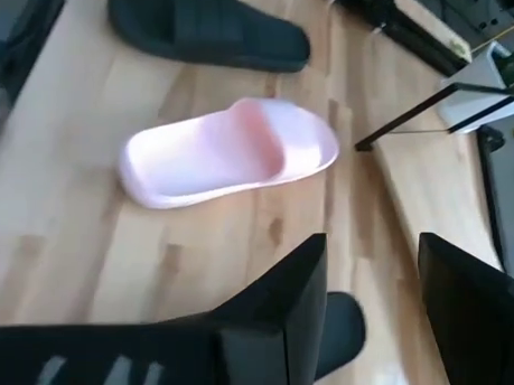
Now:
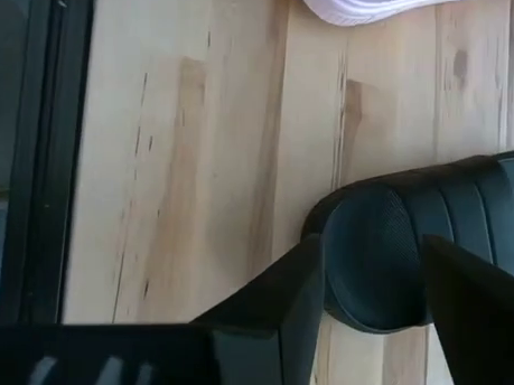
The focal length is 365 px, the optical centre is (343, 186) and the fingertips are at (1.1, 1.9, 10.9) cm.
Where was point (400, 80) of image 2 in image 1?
[216, 242]
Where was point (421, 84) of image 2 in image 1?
[236, 244]
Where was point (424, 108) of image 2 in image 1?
[238, 261]
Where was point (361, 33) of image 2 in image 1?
[184, 212]
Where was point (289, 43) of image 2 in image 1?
[119, 222]
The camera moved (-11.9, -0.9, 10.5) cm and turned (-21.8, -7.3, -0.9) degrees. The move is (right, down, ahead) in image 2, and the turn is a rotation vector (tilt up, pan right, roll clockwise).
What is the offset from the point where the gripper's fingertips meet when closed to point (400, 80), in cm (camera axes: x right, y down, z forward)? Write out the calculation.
Same point in image 1: (216, 242)
Lens distortion: small
Without the rotation = (216, 242) rotated by (21.8, 7.3, 0.9) degrees = (265, 100)
Parallax in x = 265 - 400 = -135 px
Pixels from centre = 265 - 343 = -78 px
Depth = (focal length * move right - pixels from centre * move ahead) / parallax = (365 * (-11.9) - (-78) * 10.5) / (-135) = (-4343.5 - (-819)) / (-135) = -3524.5 / (-135) = 26.1 cm
Right of the camera = (x - centre x) * depth / focal length = (400 - 343) * 26.1 / 365 = 4.1 cm
Down from the camera = (y - centre y) * depth / focal length = (80 - 186) * 26.1 / 365 = -7.6 cm
From the fingertips = (right, down, depth) - fingertips = (4.1, -7.6, 26.1) - (1.1, 1.9, 10.9) = (3.0, -9.5, 15.2) cm
Between the fingers? no
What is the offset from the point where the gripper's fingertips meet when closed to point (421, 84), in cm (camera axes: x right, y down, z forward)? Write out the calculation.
Same point in image 1: (236, 244)
Lens distortion: small
Without the rotation = (236, 244) rotated by (21.8, 7.3, 0.9) degrees = (285, 102)
Parallax in x = 285 - 421 = -136 px
Pixels from centre = 285 - 343 = -58 px
Depth = (focal length * move right - pixels from centre * move ahead) / parallax = (365 * (-11.9) - (-58) * 10.5) / (-136) = (-4343.5 - (-609)) / (-136) = -3734.5 / (-136) = 27.5 cm
Right of the camera = (x - centre x) * depth / focal length = (421 - 343) * 27.5 / 365 = 5.9 cm
Down from the camera = (y - centre y) * depth / focal length = (84 - 186) * 27.5 / 365 = -7.7 cm
From the fingertips = (right, down, depth) - fingertips = (5.9, -7.7, 27.5) - (1.1, 1.9, 10.9) = (4.8, -9.6, 16.6) cm
Between the fingers? no
